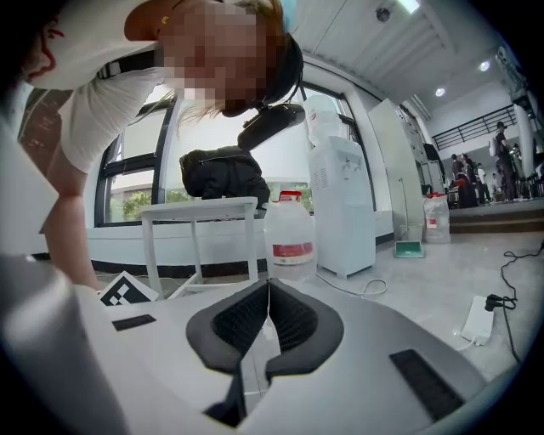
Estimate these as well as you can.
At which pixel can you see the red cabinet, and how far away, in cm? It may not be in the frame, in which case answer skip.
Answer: skip
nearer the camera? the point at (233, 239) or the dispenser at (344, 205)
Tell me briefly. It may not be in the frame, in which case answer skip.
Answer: The nearer one is the dispenser at (344, 205).
